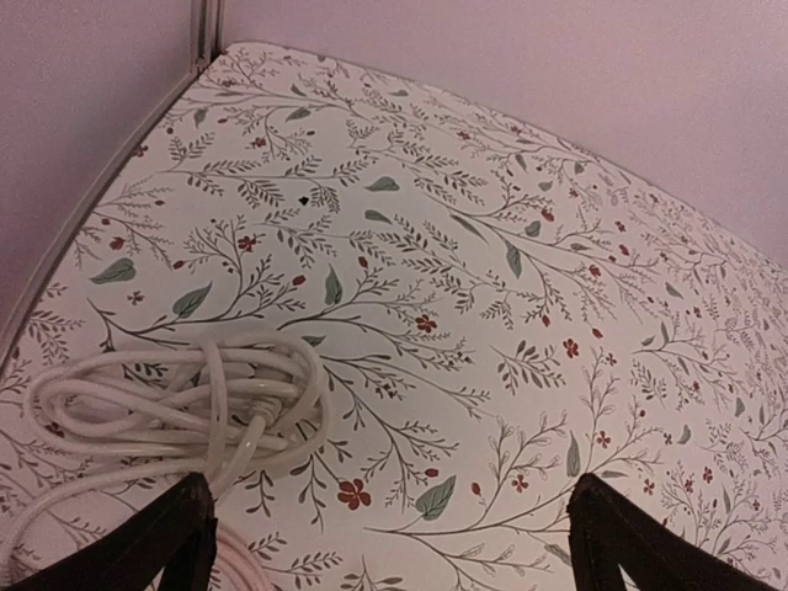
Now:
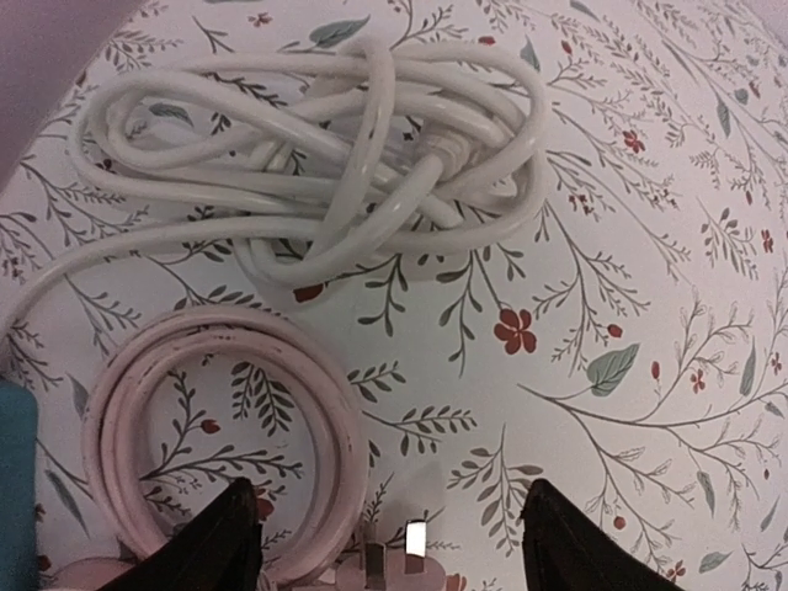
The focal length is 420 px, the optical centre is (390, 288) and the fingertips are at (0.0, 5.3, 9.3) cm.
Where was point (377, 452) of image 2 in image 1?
[280, 589]
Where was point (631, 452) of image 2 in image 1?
[472, 550]
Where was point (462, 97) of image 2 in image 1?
[271, 369]
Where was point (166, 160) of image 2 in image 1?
[100, 432]
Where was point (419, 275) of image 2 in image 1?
[278, 474]
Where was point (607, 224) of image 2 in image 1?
[410, 399]
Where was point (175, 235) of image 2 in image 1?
[117, 478]
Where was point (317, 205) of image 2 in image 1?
[202, 448]
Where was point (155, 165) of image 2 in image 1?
[94, 435]
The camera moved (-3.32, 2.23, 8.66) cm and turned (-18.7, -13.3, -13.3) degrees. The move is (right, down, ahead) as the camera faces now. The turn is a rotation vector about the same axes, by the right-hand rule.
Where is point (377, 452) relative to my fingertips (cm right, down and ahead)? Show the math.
Same point in image 1: (280, 589)
Lens distortion: too large to triangulate
Estimated depth ≈ 14.1 cm
Right of the camera ≈ -0.5 cm
Down from the camera ≈ 5.8 cm
Offset = (right, down, depth) − fingertips = (-0.5, 5.8, 14.1) − (0.0, 5.3, 9.3) = (-0.5, 0.5, 4.8) cm
If I closed now, would that point be between the fingertips? no
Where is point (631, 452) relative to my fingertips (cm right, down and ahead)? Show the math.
Same point in image 1: (472, 550)
Lens distortion: too large to triangulate
Estimated depth ≈ 15.6 cm
Right of the camera ≈ 10.7 cm
Down from the camera ≈ 7.3 cm
Offset = (right, down, depth) − fingertips = (10.7, 7.3, 15.6) − (0.0, 5.3, 9.3) = (10.7, 2.0, 6.3) cm
If I closed now, would that point be between the fingertips? no
